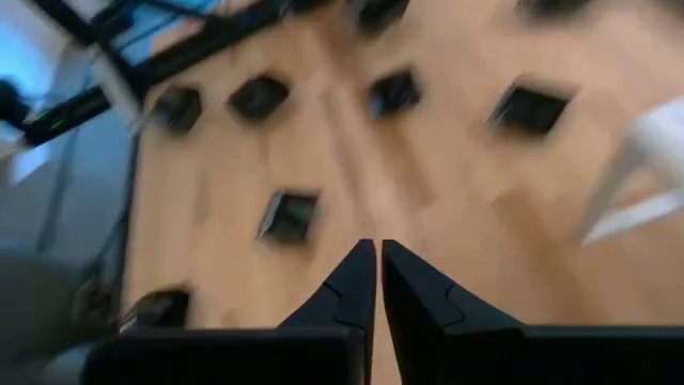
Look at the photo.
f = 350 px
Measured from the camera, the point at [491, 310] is 63 mm away.
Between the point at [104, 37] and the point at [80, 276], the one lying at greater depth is the point at [104, 37].
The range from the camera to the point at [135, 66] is 622 mm.
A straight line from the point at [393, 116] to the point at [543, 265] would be 235 mm long.
